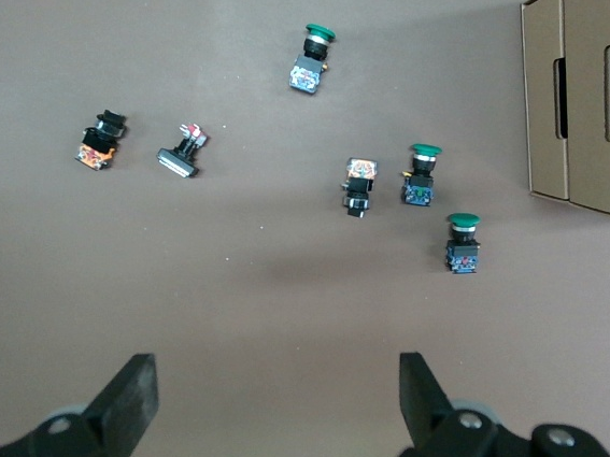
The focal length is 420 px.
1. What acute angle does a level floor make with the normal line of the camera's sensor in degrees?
Roughly 76°
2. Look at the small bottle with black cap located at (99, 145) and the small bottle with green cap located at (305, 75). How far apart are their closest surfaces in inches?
Roughly 8.6 in
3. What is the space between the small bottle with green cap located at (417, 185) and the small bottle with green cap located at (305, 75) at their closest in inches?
Roughly 5.7 in
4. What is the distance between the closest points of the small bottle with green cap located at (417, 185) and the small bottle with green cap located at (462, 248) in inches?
Roughly 1.5 in
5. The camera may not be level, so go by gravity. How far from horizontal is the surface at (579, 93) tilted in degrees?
Roughly 89°
